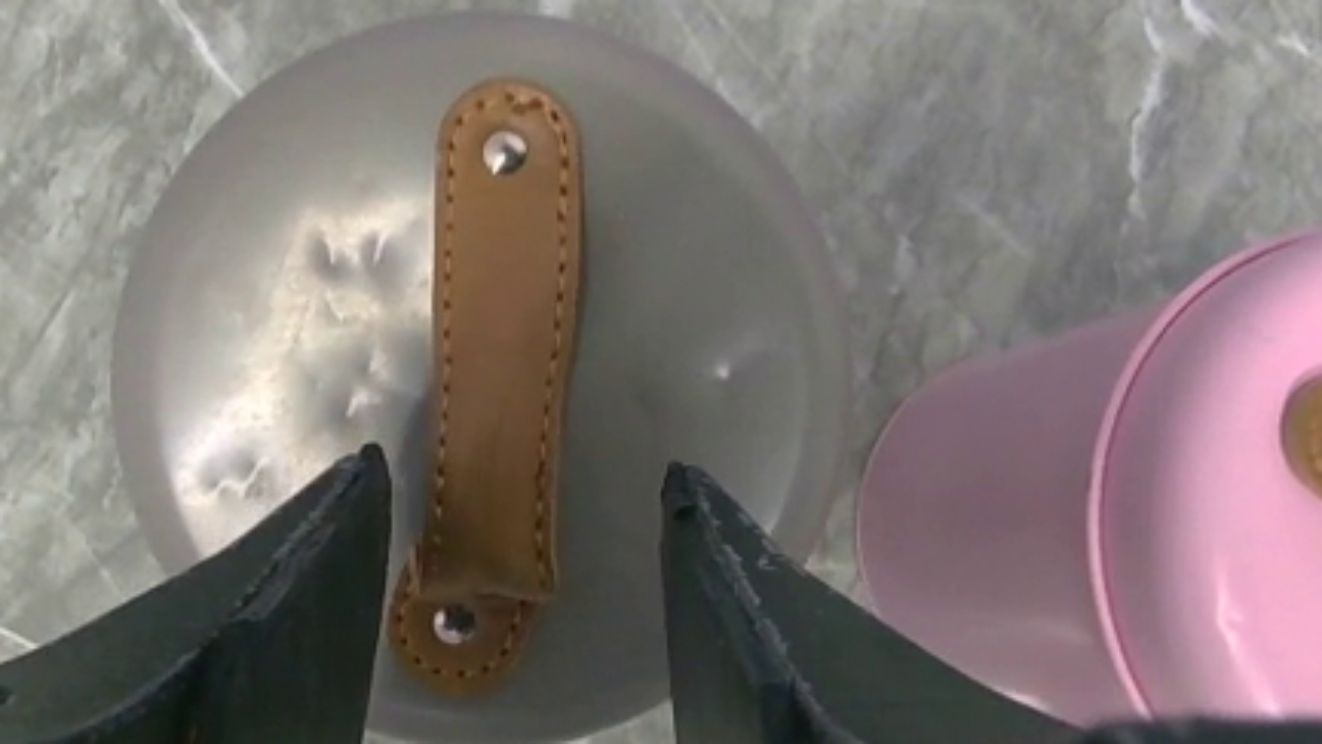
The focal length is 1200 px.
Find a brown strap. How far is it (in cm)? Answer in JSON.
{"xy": [500, 353], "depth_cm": 15.4}
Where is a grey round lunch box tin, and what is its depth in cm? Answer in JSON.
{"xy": [298, 310], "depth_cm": 16.4}
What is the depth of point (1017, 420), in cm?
24.7
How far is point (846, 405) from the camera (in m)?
0.173
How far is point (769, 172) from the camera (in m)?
0.171
